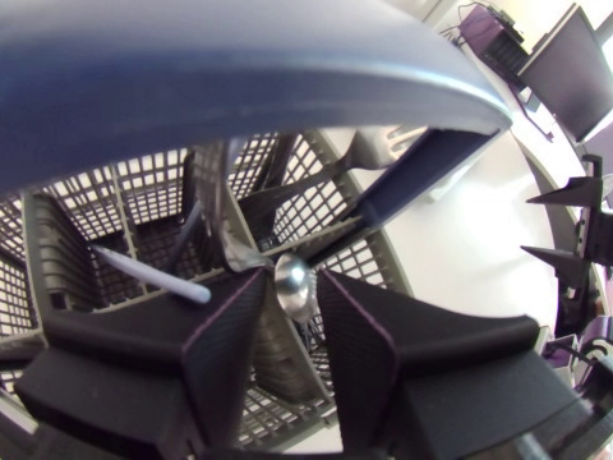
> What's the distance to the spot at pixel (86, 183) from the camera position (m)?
0.126
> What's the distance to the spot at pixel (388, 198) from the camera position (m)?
0.122
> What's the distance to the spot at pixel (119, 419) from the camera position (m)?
0.028
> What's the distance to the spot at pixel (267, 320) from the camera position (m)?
0.129
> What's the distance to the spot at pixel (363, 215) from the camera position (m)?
0.142
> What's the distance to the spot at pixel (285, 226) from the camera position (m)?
0.223
